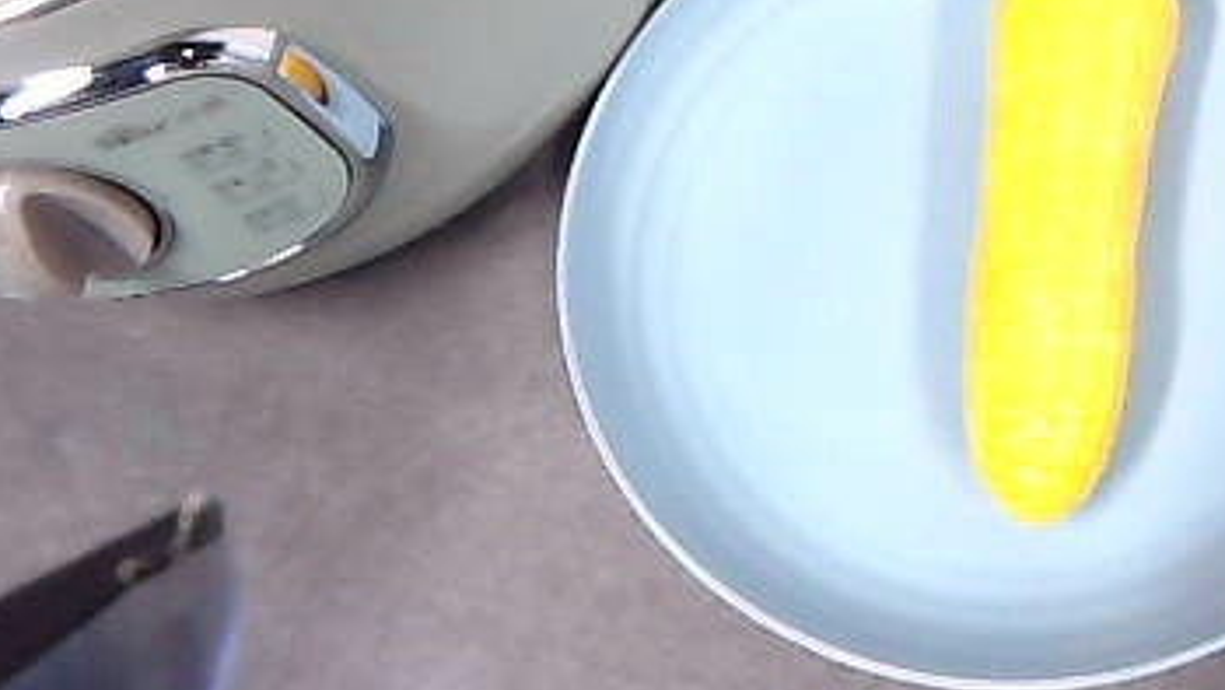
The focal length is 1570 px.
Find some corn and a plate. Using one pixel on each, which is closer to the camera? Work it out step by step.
Corn: at (1072, 218), depth ≈ 32.3 cm
Plate: at (768, 281), depth ≈ 36.9 cm
Depths: 32.3 < 36.9
Closer to the camera: corn
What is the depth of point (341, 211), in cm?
33.6
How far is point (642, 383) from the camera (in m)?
0.358
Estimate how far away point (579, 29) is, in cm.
35.9
